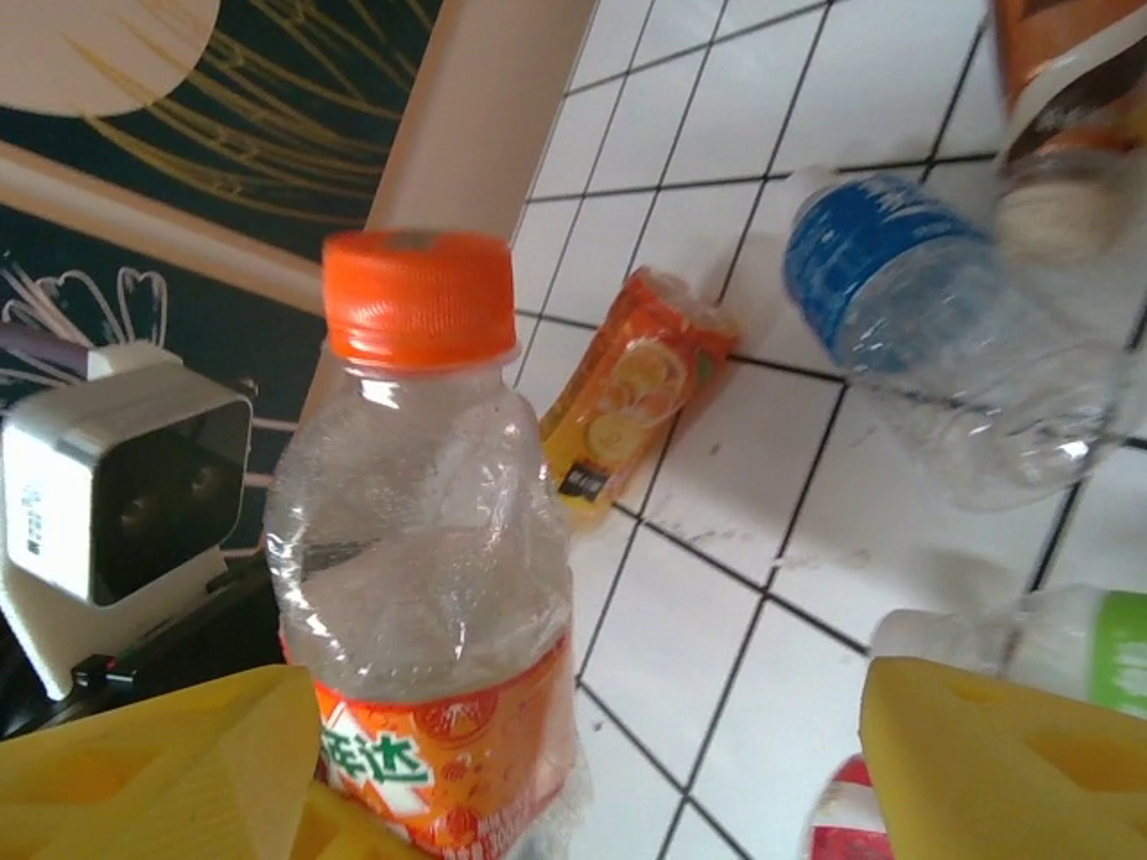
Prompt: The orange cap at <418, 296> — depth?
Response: 11.1 cm

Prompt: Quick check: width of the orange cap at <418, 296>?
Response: 3.1 cm

